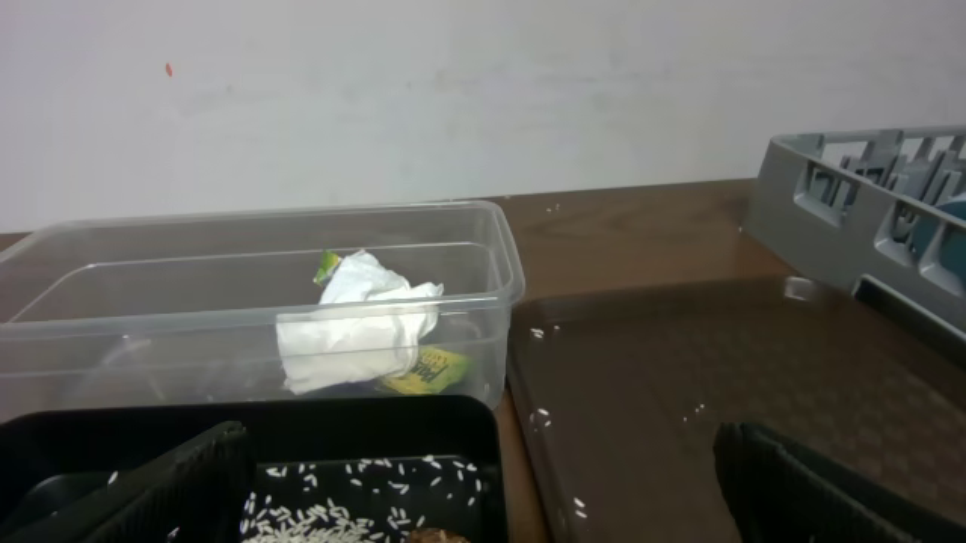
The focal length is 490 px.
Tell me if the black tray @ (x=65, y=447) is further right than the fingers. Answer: No.
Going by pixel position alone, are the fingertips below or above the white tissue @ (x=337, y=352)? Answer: In the 2D image, the fingertips are below the white tissue @ (x=337, y=352).
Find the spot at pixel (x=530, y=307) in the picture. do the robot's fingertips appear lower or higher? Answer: In the picture, the robot's fingertips appear lower than the spot at pixel (x=530, y=307).
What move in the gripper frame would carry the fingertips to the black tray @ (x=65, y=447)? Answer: It's 23.3 centimetres left, 13.4 centimetres down and 12.7 centimetres forward.
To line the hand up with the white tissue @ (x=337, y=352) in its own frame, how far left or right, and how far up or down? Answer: It's 8.1 centimetres left and 8.6 centimetres down.
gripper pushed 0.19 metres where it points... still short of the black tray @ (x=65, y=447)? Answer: No.
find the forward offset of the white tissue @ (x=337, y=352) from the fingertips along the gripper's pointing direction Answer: Roughly 15.1 centimetres ahead of the tips.
